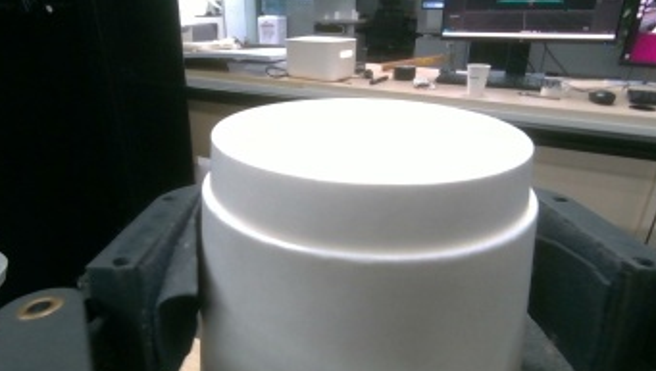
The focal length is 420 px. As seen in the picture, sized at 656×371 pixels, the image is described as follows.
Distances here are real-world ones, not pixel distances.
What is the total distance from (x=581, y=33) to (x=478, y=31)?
1.197 ft

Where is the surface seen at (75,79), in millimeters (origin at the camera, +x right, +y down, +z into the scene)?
(-791, -332, 1283)

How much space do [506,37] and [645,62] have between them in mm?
468

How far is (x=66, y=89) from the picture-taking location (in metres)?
1.287

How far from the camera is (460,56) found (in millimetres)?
1841

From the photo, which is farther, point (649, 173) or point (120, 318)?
point (649, 173)

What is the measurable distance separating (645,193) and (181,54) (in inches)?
57.85

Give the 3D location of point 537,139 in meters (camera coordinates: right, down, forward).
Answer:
(0.435, -0.096, 0.874)

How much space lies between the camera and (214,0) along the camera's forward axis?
12.340 ft

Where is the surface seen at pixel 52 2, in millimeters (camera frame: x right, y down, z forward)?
(-775, -515, 1145)

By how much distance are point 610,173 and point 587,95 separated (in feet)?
1.033

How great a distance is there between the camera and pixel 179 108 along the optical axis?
1336 millimetres

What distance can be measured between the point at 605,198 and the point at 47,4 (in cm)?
174.0

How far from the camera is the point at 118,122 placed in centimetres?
129.3

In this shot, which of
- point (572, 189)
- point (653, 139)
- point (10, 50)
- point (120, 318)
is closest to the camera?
point (120, 318)

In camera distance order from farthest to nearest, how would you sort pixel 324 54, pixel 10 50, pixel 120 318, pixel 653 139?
pixel 324 54, pixel 10 50, pixel 653 139, pixel 120 318

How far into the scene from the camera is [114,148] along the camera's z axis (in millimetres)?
1326

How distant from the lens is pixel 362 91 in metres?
1.443

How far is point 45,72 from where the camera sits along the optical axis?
124.9cm

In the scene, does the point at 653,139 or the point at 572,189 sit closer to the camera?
the point at 653,139

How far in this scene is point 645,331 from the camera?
69 millimetres

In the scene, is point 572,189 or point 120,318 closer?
point 120,318

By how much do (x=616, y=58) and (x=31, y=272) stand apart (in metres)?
2.351
